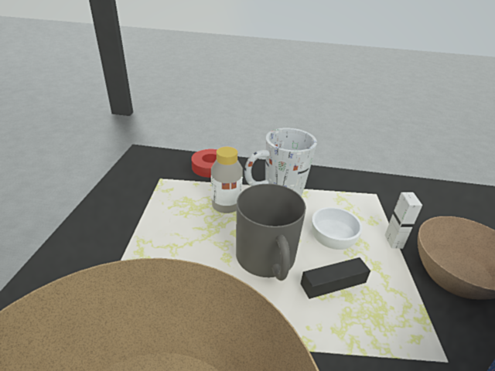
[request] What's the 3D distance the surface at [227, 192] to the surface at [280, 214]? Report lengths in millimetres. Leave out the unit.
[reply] 87
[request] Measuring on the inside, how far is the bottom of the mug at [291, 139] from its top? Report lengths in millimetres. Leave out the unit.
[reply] 95
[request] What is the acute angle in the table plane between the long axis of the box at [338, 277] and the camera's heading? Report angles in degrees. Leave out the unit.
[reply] 69
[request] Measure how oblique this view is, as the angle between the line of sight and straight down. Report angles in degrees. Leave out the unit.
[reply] 55
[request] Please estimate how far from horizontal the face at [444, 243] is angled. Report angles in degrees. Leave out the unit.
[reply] 54
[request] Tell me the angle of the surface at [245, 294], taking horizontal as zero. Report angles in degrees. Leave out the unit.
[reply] 87
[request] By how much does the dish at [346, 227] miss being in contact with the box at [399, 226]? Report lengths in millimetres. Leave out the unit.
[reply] 39
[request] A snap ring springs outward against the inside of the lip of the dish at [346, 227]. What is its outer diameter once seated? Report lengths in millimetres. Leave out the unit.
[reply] 63
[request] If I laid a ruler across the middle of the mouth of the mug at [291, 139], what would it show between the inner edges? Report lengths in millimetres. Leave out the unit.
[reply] 69
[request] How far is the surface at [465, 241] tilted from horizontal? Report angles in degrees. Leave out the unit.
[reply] 59
